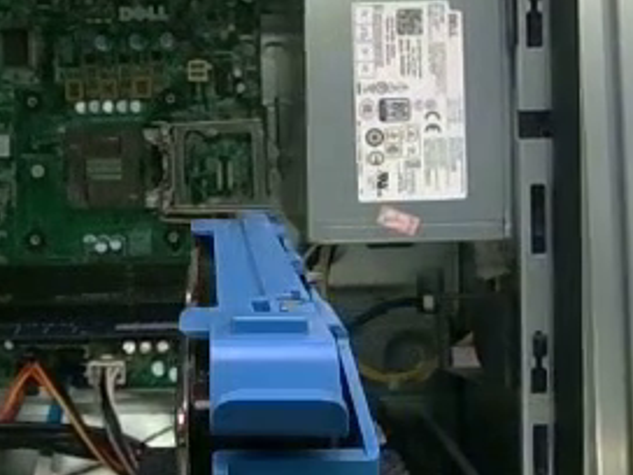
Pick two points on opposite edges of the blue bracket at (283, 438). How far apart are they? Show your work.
Actual size ≈ 2.1 cm
Edge pixels: (217, 445), (373, 430)
Apparent size = √((373 - 217)² + (445 - 430)²) = 157 px
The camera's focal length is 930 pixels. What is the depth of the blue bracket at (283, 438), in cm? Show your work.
Distance from the camera = focal length × actual size / apparent size = 930 × 2.1 / 157 = 12.4 cm
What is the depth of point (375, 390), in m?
0.500
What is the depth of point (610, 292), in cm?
52.2
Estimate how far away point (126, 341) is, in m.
0.489
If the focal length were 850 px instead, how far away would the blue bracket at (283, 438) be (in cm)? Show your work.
Distance from the camera = focal length × actual size / apparent size = 850 × 2.1 / 157 = 11.4 cm
